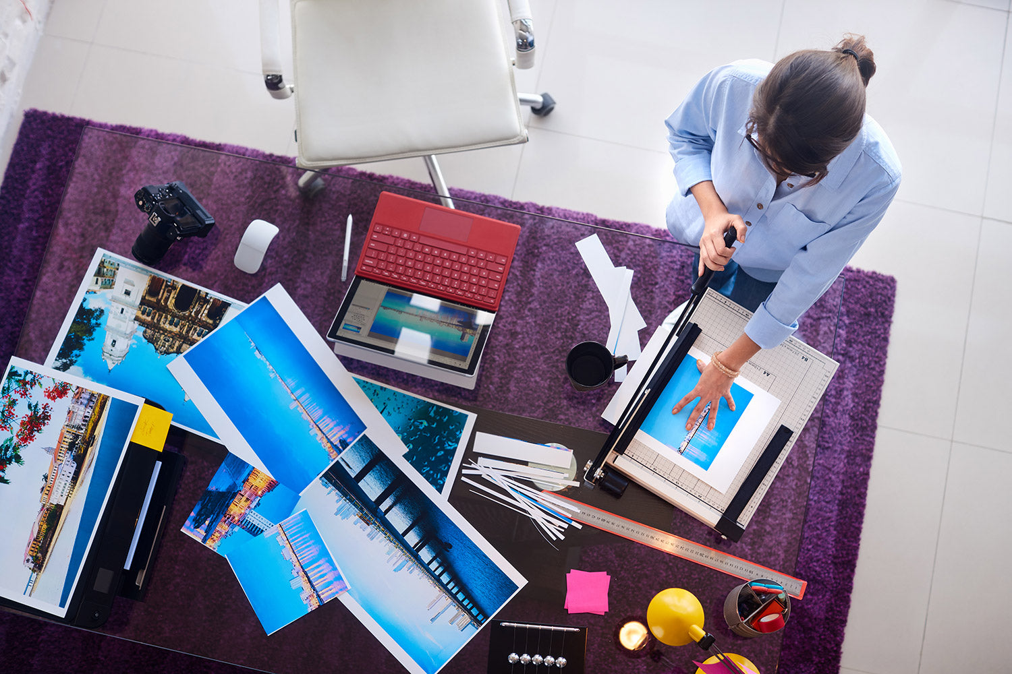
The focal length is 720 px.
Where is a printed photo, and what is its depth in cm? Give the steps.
Pixel: (270, 396)
Opposite edges: (214, 333), (331, 463)
Span in pixels = sqrt((331 - 214)^2 + (463 - 333)^2) = 175 px
Actual span ≈ 35.2 cm
Distance = focal length * actual span / span in pixels = 720 * 35.2 / 175 = 144.8 cm
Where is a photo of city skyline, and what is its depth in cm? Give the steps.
Pixel: (137, 331)
Opposite edges: (74, 301), (214, 435)
Span in pixels = sqrt((214 - 74)^2 + (435 - 301)^2) = 194 px
Actual span ≈ 39.5 cm
Distance = focal length * actual span / span in pixels = 720 * 39.5 / 194 = 146.6 cm
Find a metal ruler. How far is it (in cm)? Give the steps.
Pixel: (680, 546)
Opposite edges: (552, 495), (803, 590)
Span in pixels = sqrt((803 - 552)^2 + (590 - 495)^2) = 268 px
Actual span ≈ 53.0 cm
Distance = focal length * actual span / span in pixels = 720 * 53.0 / 268 = 142.4 cm
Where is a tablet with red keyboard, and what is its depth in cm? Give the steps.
Pixel: (438, 251)
Opposite edges: (368, 234), (509, 267)
Span in pixels = sqrt((509 - 368)^2 + (267 - 234)^2) = 145 px
Actual span ≈ 29.3 cm
Distance = focal length * actual span / span in pixels = 720 * 29.3 / 145 = 145.5 cm
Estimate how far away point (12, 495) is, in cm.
141.0
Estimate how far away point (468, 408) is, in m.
1.48
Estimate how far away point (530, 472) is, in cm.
144.3
